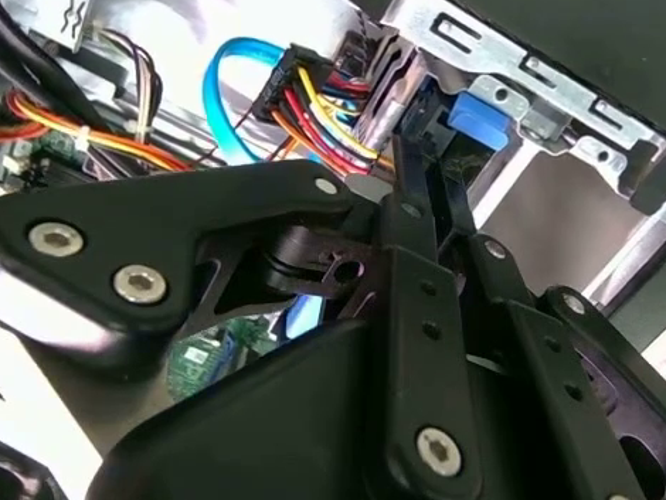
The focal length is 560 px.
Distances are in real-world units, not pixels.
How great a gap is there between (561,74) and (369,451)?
4.12 inches

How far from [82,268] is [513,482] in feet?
0.202

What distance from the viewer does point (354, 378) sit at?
80 millimetres

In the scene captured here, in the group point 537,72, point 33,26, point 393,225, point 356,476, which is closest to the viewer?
point 356,476

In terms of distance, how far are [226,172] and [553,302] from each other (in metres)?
0.069

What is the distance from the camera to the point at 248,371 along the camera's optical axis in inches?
2.96

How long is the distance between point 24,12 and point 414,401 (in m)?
0.247

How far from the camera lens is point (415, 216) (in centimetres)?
11.7

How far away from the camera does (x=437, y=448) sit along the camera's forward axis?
0.066 meters

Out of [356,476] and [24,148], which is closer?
[356,476]

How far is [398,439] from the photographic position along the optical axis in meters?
0.064

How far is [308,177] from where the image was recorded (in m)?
0.112

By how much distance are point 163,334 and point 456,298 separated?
47 mm

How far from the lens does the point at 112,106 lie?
1.014 feet

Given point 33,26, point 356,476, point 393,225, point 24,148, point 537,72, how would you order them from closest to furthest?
point 356,476 < point 393,225 < point 537,72 < point 33,26 < point 24,148

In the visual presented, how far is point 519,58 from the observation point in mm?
129

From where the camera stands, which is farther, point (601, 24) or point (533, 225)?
point (533, 225)

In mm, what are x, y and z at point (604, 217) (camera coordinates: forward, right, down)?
(186, 94, -11)

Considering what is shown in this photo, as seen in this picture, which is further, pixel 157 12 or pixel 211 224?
pixel 157 12

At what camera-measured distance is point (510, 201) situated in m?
0.290

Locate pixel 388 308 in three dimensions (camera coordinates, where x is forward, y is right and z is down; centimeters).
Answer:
(8.6, 0.9, 0.9)

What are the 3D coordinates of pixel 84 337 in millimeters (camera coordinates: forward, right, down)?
(70, -30, 10)
